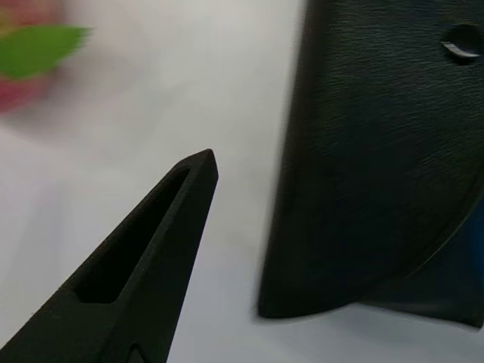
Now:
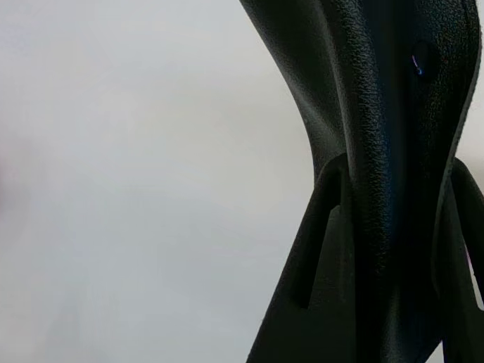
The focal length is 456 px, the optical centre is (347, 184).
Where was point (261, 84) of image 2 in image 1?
out of view
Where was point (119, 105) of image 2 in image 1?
out of view
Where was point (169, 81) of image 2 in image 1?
out of view
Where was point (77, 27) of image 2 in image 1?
out of view
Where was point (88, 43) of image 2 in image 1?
out of view
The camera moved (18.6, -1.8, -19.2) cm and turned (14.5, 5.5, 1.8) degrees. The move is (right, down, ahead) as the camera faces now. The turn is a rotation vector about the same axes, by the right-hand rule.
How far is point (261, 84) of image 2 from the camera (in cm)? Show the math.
Same point in image 1: out of view, so can't triangulate
Depth by eye ≈ 42.7 cm
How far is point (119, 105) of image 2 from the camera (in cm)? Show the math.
Same point in image 1: out of view, so can't triangulate
Depth by eye ≈ 45.6 cm
